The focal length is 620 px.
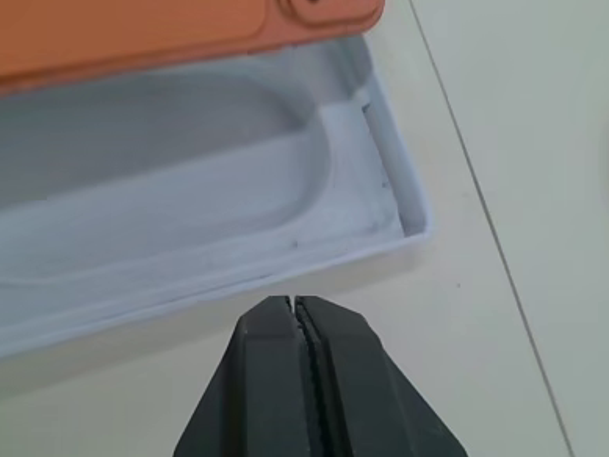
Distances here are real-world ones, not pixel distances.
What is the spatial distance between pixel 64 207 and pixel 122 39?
52mm

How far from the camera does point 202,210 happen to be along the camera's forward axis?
19.9 cm

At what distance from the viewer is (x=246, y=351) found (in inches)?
2.94

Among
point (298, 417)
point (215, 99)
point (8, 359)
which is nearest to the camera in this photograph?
point (298, 417)

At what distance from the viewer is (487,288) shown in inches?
10.41

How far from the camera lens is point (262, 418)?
6.5 centimetres

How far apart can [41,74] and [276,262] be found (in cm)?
9.7

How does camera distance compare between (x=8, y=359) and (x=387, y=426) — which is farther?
(x=8, y=359)

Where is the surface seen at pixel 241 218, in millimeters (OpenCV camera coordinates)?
(-21, -3, 206)

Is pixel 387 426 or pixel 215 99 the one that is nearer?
pixel 387 426

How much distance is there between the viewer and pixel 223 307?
0.627 ft

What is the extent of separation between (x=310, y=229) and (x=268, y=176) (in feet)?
0.079

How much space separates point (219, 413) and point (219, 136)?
15.4cm

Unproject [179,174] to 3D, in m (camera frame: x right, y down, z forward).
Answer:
(-0.041, -0.017, 0.198)

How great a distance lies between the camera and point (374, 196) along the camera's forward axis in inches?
9.59

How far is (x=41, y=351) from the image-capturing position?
15.7cm

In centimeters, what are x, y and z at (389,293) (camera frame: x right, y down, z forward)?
(3.1, 2.4, 23.2)

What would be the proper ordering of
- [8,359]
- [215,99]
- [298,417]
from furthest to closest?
[215,99], [8,359], [298,417]

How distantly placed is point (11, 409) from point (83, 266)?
44mm

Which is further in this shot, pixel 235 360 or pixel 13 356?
pixel 13 356

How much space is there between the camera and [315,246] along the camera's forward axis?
22.0cm

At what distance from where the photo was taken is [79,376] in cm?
16.0
